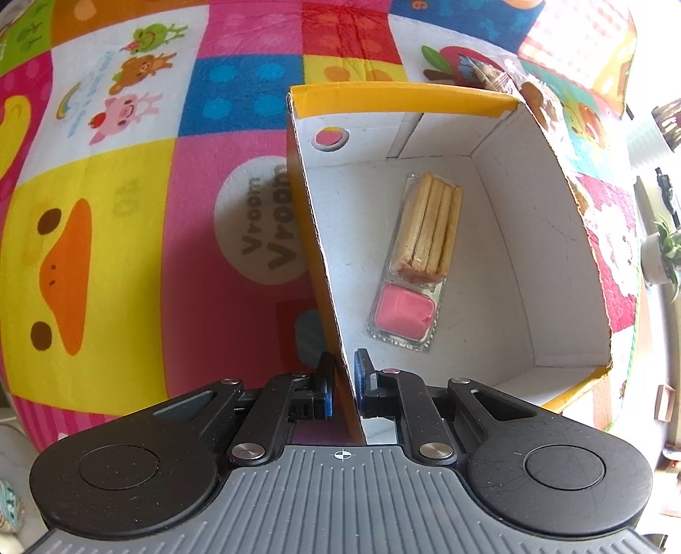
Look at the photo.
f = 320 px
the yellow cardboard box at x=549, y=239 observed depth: 0.171m
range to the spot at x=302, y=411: 0.094m
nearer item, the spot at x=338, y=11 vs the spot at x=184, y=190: the spot at x=184, y=190
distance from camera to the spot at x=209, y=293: 0.178m
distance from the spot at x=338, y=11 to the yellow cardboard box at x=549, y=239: 0.313m
